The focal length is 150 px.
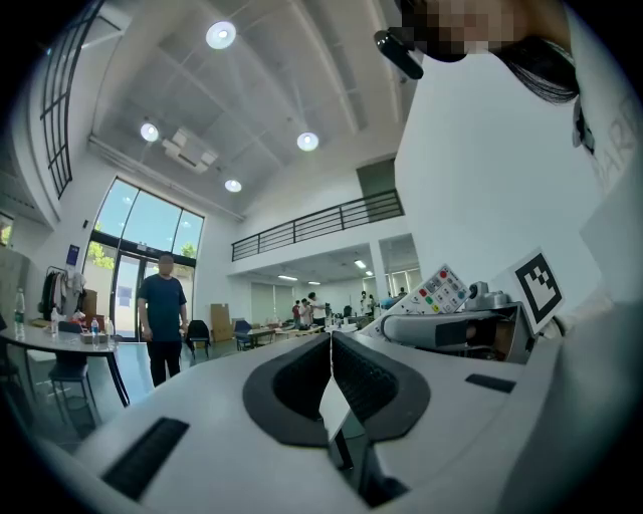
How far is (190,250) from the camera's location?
4.327 m

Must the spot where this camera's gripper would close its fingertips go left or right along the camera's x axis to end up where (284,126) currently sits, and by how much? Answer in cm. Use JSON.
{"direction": "left", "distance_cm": 127.9}

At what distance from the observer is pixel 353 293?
630.7 cm

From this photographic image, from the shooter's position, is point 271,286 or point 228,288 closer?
point 228,288

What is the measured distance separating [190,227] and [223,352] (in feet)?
14.687

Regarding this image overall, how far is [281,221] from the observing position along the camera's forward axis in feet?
16.732

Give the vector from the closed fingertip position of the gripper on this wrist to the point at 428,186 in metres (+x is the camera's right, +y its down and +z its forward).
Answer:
(1.449, -1.064, 1.680)

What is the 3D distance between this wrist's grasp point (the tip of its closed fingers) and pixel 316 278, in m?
6.310

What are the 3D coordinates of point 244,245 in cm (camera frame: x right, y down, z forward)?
(-314.5, -46.8, 549.7)

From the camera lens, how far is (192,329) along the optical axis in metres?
2.596

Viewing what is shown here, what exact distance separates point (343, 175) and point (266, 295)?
5792mm

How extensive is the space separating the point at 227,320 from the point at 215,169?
553.5cm

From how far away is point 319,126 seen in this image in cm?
406.7

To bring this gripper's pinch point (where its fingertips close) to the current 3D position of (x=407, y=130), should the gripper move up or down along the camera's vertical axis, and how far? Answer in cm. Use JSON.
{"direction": "up", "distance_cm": 195.6}

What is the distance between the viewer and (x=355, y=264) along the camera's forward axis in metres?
5.801

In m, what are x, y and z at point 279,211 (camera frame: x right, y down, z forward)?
(-1.653, -1.680, 5.257)

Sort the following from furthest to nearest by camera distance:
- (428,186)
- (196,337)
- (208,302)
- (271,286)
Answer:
(271,286) > (208,302) > (196,337) > (428,186)

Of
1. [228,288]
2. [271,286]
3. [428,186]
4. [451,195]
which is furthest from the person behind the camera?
[271,286]

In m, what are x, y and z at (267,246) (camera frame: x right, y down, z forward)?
(-2.005, -0.383, 5.081)

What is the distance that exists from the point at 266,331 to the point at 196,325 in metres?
1.867

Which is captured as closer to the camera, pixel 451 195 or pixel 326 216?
pixel 451 195

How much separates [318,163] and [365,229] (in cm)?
325.9

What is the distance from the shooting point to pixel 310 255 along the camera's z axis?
13.876ft

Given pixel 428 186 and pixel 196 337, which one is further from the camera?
pixel 196 337

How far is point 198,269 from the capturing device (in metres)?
4.303

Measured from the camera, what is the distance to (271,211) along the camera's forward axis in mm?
5410

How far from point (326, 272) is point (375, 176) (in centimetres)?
391.2
